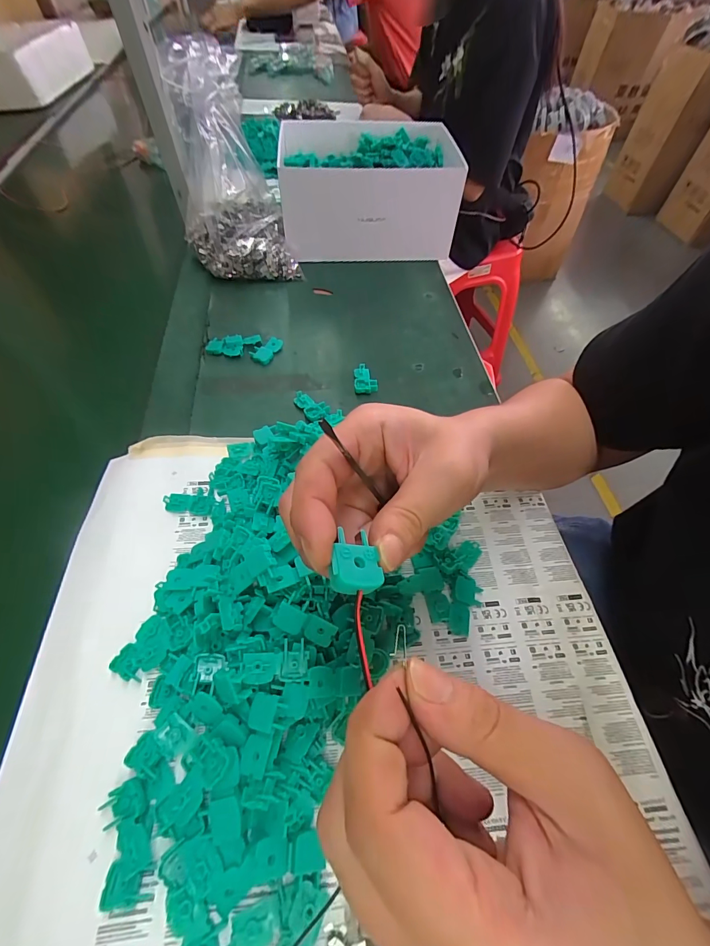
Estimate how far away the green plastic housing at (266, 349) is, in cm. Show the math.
Endpoints: (278, 338), (255, 362)
Actual size ≈ 4.0 cm
Size in the image = √((278 − 255)² + (362 − 338)²) = 33 px
Focal length ≈ 380 px
Distance = focal length × actual size ÷ size in the image = 380 × 4.0 ÷ 33 = 46.1 cm
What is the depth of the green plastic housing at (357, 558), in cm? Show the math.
Endpoints: (364, 531), (364, 594)
Actual size ≈ 2.5 cm
Size in the image = 594 − 531 = 63 px
Distance = focal length × actual size ÷ size in the image = 380 × 2.5 ÷ 63 = 15.1 cm
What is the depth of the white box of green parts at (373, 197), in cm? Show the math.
Endpoints: (277, 183), (465, 183)
Actual size ≈ 29.6 cm
Size in the image = 465 − 277 = 188 px
Distance = focal length × actual size ÷ size in the image = 380 × 29.6 ÷ 188 = 59.8 cm
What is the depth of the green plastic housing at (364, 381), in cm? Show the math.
Endpoints: (364, 363), (364, 395)
Actual size ≈ 3.7 cm
Size in the image = 395 − 363 = 32 px
Distance = focal length × actual size ÷ size in the image = 380 × 3.7 ÷ 32 = 43.9 cm
